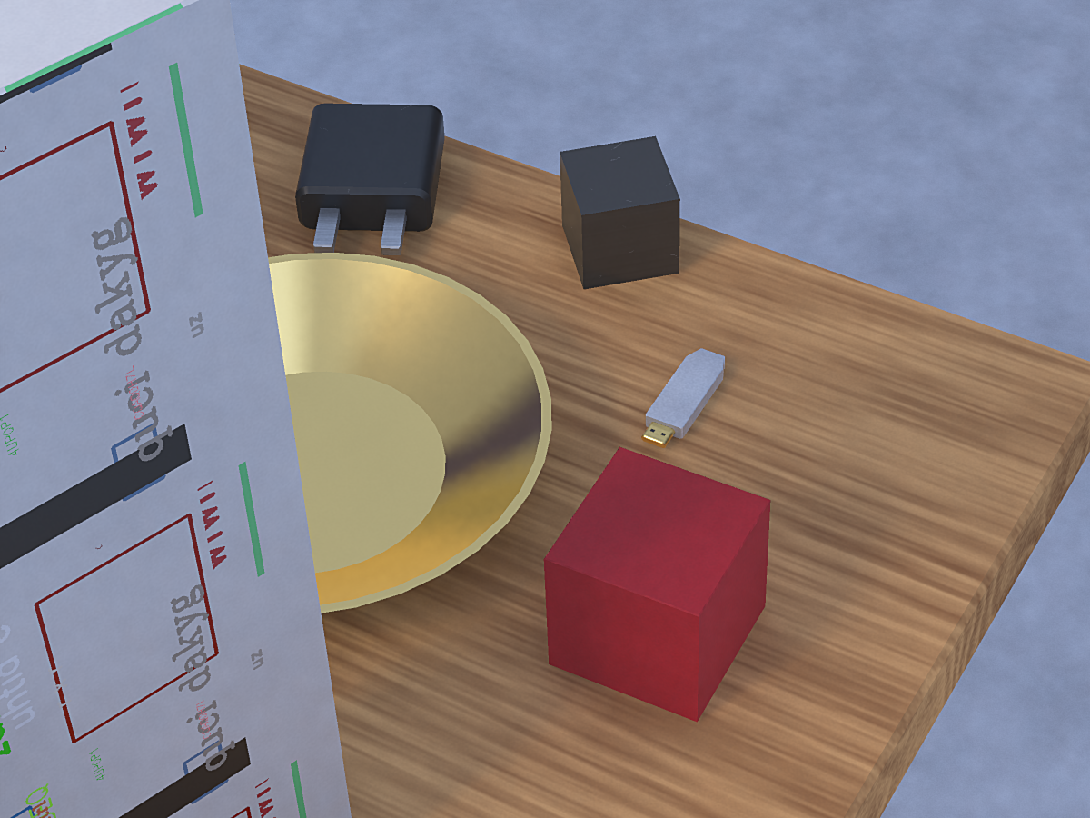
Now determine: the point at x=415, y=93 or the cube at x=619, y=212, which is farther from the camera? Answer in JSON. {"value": "point at x=415, y=93"}
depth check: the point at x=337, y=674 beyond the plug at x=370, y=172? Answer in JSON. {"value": false}
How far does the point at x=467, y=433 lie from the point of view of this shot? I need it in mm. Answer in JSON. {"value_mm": 755}
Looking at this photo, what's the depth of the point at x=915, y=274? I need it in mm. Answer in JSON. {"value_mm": 2000}
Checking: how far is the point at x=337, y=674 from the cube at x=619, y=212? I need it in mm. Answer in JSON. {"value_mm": 181}
